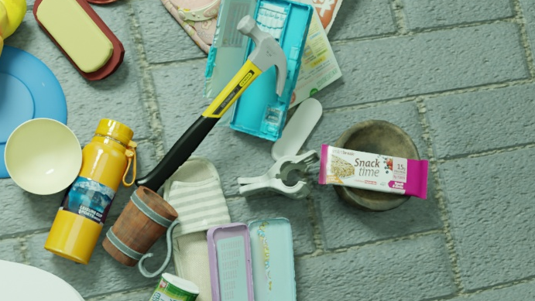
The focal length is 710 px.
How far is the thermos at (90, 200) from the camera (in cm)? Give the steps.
Edge pixels: (124, 124), (68, 259)
Physical size across the line of sight ≈ 23.9 cm
Size in pixels = √((124 − 68)² + (259 − 124)²) = 146 px
Distance from the camera = focal length × physical size ÷ size in pixels = 710 × 23.9 ÷ 146 = 116.2 cm
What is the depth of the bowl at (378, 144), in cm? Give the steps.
Edge pixels: (376, 119), (376, 211)
Physical size across the line of sight ≈ 16.2 cm
Size in pixels = 211 − 119 = 92 px
Distance from the camera = focal length × physical size ÷ size in pixels = 710 × 16.2 ÷ 92 = 125.0 cm
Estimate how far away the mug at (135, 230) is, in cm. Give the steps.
Edge pixels: (161, 196), (115, 259)
Physical size across the line of sight ≈ 12.6 cm
Size in pixels = √((161 − 115)² + (259 − 196)²) = 78 px
Distance from the camera = focal length × physical size ÷ size in pixels = 710 × 12.6 ÷ 78 = 114.7 cm
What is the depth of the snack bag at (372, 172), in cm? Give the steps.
Edge pixels: (320, 163), (427, 178)
Physical size across the line of sight ≈ 18.4 cm
Size in pixels = √((427 − 320)² + (178 − 163)²) = 108 px
Distance from the camera = focal length × physical size ÷ size in pixels = 710 × 18.4 ÷ 108 = 121.0 cm
